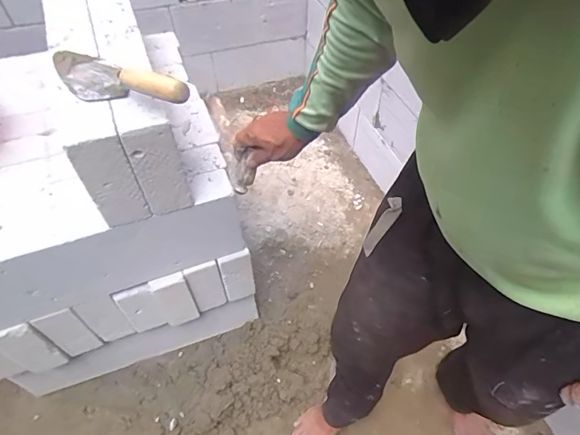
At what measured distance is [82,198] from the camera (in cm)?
93.0

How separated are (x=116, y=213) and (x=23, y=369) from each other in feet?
1.68

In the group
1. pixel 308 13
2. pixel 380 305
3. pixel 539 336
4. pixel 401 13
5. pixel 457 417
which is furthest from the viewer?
pixel 308 13

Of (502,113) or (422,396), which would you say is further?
(422,396)

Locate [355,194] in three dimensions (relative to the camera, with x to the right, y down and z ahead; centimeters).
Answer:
(23.7, -8.4, 151.5)

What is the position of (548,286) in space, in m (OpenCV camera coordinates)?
(0.227, 0.061, 0.357)

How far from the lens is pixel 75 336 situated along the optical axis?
38.11 inches

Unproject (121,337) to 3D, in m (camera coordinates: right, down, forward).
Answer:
(-0.392, 0.282, 1.045)

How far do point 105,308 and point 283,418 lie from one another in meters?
0.51

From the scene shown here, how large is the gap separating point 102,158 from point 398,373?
89.8cm

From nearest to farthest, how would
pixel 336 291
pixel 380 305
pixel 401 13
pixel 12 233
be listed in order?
pixel 401 13
pixel 380 305
pixel 12 233
pixel 336 291

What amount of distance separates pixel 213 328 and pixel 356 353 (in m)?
0.53

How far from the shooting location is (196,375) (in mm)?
1157

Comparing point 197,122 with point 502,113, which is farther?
point 197,122

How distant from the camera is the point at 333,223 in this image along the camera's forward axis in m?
1.46

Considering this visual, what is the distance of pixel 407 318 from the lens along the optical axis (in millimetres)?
608

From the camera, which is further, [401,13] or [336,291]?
[336,291]

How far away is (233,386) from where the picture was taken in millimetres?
1098

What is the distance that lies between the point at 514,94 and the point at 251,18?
1.61m

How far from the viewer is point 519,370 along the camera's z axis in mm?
512

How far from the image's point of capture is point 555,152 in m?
0.22

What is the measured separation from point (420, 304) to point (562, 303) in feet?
0.72

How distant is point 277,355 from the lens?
3.812 ft
